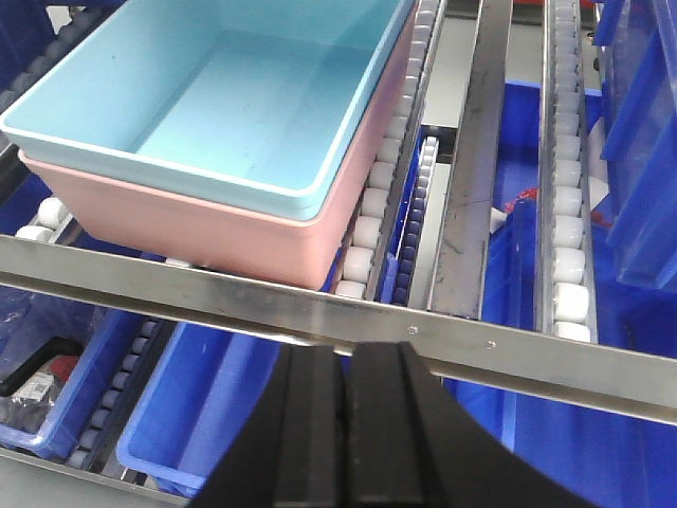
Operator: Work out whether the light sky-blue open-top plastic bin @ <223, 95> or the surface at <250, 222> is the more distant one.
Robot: the light sky-blue open-top plastic bin @ <223, 95>
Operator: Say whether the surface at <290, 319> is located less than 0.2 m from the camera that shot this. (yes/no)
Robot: no
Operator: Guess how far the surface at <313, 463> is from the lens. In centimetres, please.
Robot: 7.8 cm
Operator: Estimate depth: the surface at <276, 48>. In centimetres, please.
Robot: 58.8 cm
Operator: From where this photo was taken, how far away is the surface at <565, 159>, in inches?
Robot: 20.3 in
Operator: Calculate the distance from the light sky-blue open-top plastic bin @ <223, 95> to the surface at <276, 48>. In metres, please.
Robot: 0.092 m
